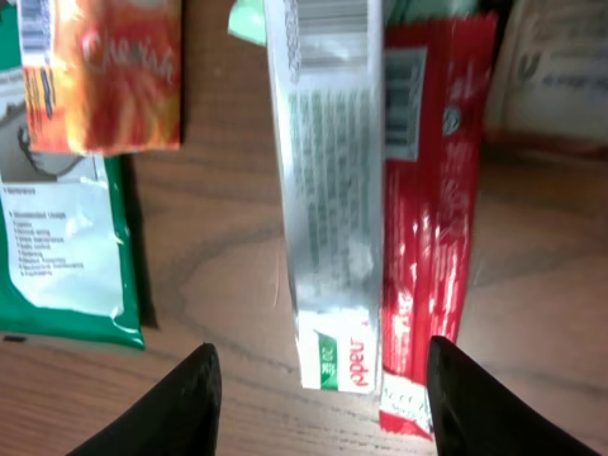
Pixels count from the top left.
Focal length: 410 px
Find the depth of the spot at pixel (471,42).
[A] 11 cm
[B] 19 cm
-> [A] 11 cm
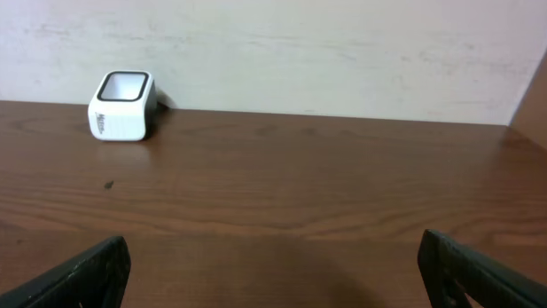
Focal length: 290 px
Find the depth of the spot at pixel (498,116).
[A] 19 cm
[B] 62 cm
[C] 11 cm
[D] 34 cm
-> [B] 62 cm
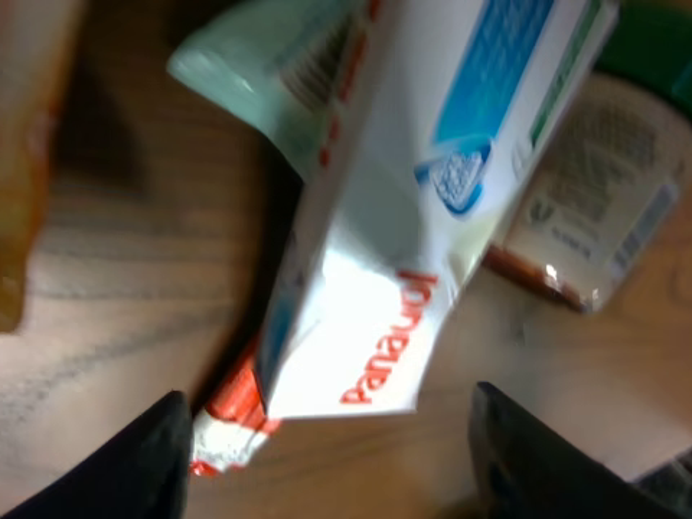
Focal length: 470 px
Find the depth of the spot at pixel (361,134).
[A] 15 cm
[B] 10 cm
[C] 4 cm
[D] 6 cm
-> [B] 10 cm
